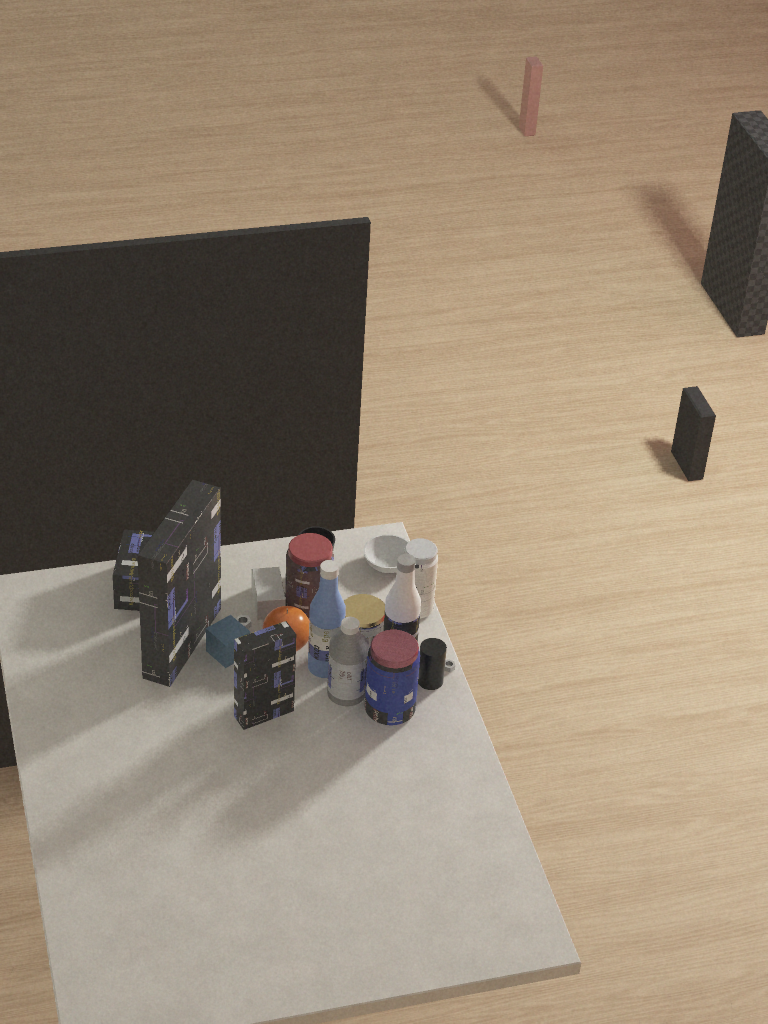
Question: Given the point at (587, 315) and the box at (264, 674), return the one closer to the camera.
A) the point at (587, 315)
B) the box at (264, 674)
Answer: B) the box at (264, 674)

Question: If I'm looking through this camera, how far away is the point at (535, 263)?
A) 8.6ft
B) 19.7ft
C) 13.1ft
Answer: B) 19.7ft

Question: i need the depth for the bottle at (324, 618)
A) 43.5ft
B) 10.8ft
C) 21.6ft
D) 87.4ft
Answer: B) 10.8ft

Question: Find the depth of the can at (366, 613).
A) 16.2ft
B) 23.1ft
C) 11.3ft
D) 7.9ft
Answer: C) 11.3ft

